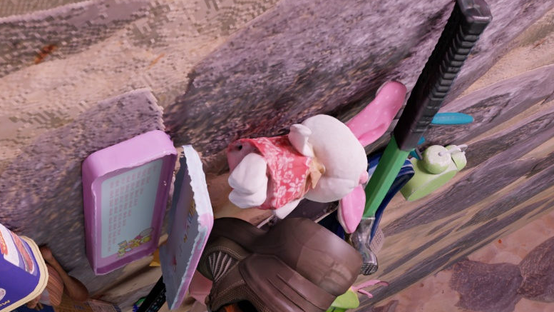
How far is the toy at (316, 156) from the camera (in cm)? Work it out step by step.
Edges: (230, 200), (405, 87)
Physical span ≈ 19.1 cm
Apparent span = √((405 − 230)² + (200 − 87)²) = 208 px
Focal length ≈ 650 px
Depth = focal length × physical span / apparent span = 650 × 19.1 / 208 = 59.7 cm
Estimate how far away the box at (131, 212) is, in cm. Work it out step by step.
Edges: (169, 138), (169, 308)
Physical span ≈ 14.8 cm
Apparent span = 308 − 138 = 170 px
Depth = focal length × physical span / apparent span = 650 × 14.8 / 170 = 56.6 cm
